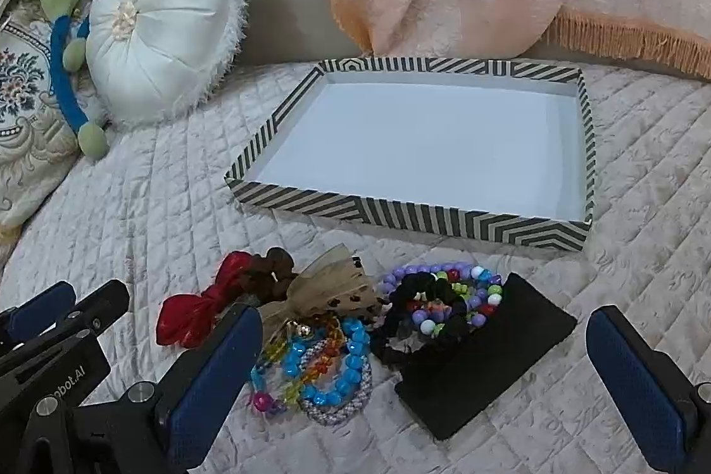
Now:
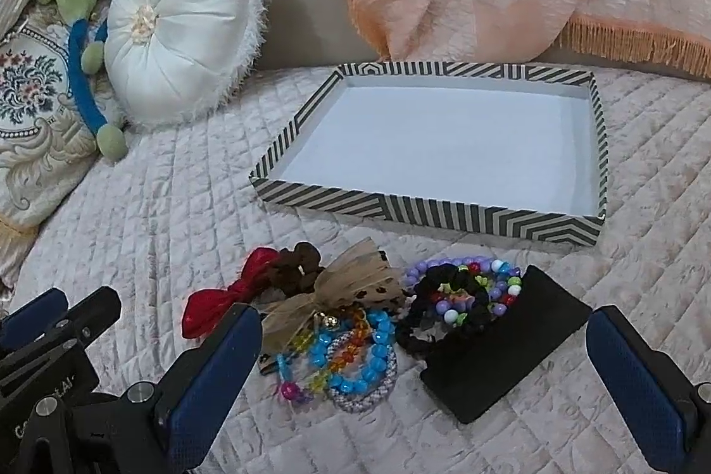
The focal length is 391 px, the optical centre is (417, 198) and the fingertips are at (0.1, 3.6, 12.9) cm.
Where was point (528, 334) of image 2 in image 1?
[510, 345]
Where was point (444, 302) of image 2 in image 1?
[421, 311]
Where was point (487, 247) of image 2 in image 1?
[467, 252]
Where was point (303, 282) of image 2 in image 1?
[276, 289]
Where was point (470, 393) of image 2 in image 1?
[448, 407]
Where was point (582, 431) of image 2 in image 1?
[565, 447]
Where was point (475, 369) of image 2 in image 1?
[452, 383]
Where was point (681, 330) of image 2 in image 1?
[670, 340]
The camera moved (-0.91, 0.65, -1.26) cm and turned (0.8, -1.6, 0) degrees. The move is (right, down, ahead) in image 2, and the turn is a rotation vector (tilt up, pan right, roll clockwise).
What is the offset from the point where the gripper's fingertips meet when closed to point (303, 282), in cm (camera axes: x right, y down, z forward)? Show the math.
Match in image 1: (276, 289)
Lens distortion: too large to triangulate
Estimated depth ≈ 27.2 cm
Right of the camera ≈ -8.3 cm
Down from the camera ≈ 6.1 cm
From the fingertips = (right, down, depth) - fingertips = (-8.3, 6.1, 27.2) - (0.1, 3.6, 12.9) = (-8.4, 2.5, 14.3) cm
Is that point where the fingertips would close? no
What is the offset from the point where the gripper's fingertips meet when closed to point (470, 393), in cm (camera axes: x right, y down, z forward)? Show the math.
Match in image 1: (448, 407)
Lens distortion: too large to triangulate
Estimated depth ≈ 20.3 cm
Right of the camera ≈ 3.1 cm
Down from the camera ≈ 11.2 cm
From the fingertips = (right, down, depth) - fingertips = (3.1, 11.2, 20.3) - (0.1, 3.6, 12.9) = (3.0, 7.6, 7.4) cm
Is that point where the fingertips would close? no
